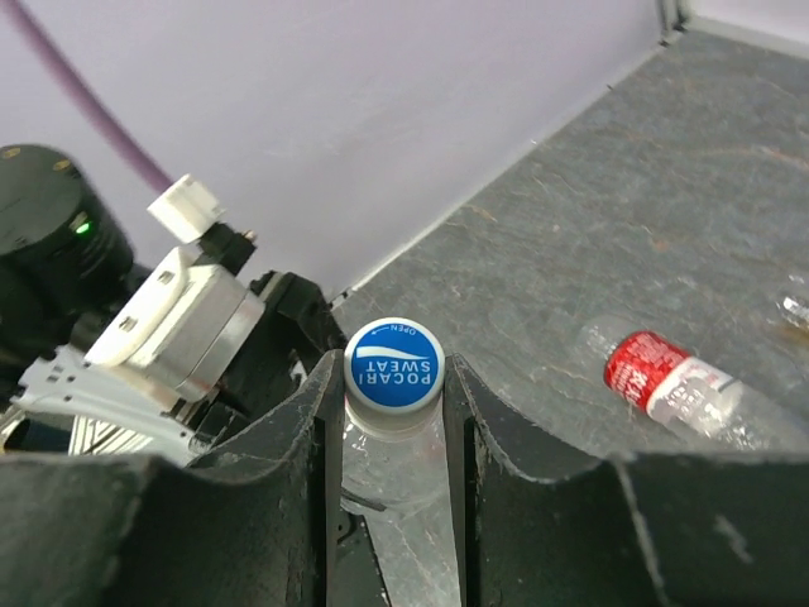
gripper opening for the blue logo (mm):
24
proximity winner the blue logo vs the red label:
blue logo
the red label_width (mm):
59
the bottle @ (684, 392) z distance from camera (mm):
386
